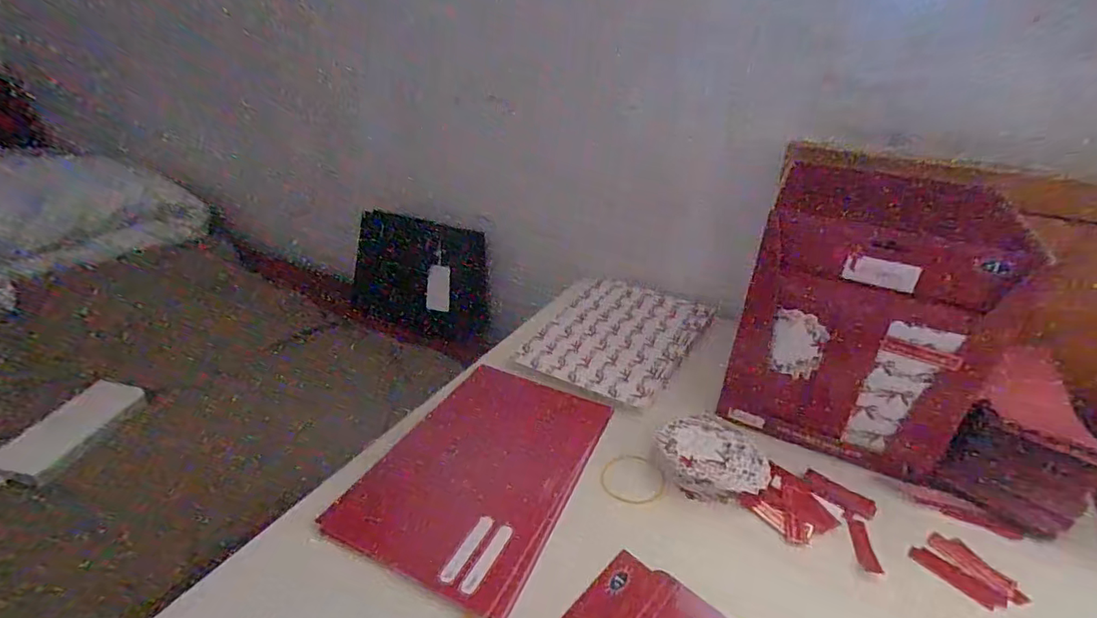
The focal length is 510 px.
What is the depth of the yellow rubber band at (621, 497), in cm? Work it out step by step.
Opposite edges: (599, 482), (666, 482)
Real size ≈ 6.4 cm
Size in pixels = 666 - 599 = 67 px
Distance = focal length × real size / size in pixels = 510 × 6.4 / 67 = 48.7 cm
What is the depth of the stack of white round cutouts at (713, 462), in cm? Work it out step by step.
Opposite edges: (656, 459), (769, 459)
Real size ≈ 10.9 cm
Size in pixels = 769 - 656 = 113 px
Distance = focal length × real size / size in pixels = 510 × 10.9 / 113 = 49.2 cm
